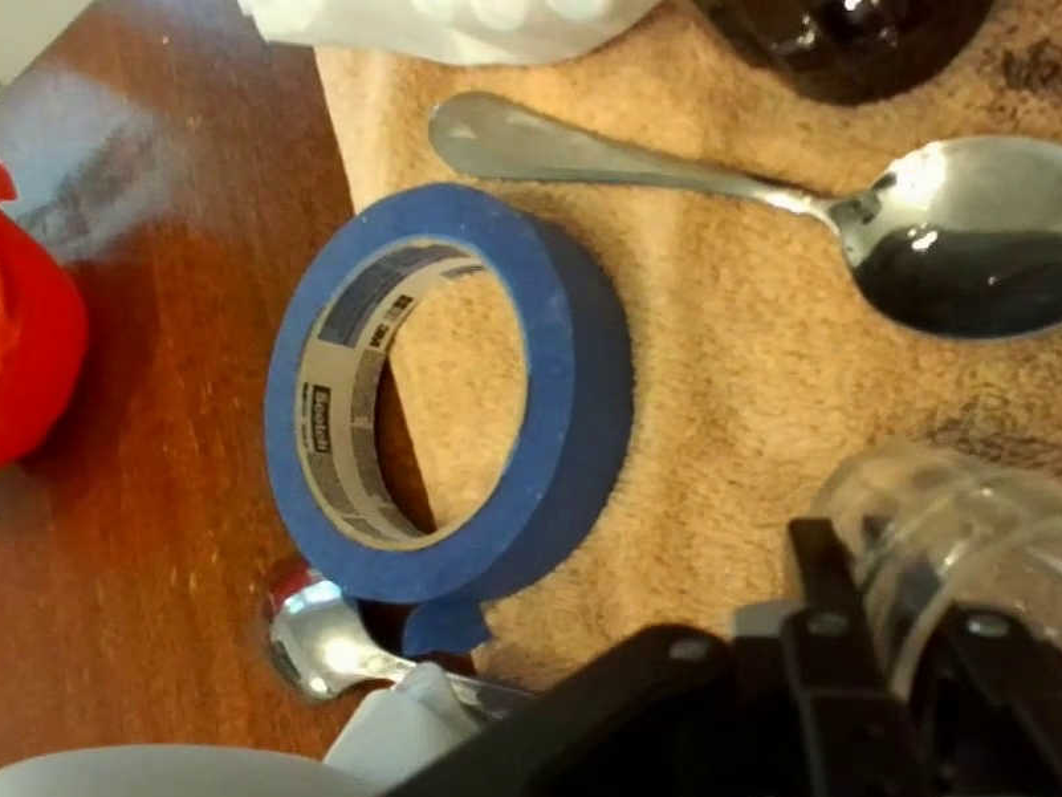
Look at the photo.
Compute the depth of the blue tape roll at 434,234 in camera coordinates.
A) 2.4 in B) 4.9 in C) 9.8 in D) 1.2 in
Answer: C
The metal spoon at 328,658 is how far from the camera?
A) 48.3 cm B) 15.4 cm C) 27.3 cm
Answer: C
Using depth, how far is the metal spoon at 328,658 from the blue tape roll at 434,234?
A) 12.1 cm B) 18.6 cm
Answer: A
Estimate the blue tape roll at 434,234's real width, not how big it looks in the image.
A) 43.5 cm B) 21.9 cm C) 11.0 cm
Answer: C
